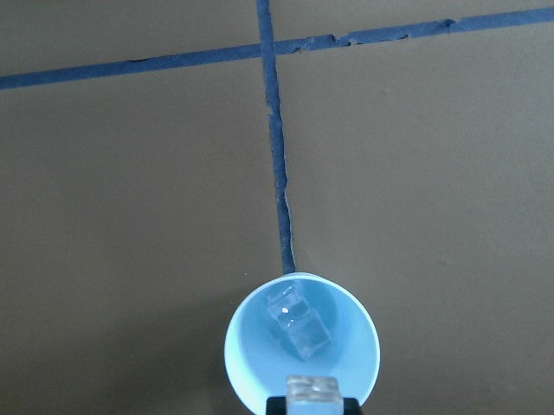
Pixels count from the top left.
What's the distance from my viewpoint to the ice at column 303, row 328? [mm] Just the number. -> 275
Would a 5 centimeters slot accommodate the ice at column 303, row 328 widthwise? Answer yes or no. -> yes
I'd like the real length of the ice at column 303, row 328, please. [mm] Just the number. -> 47
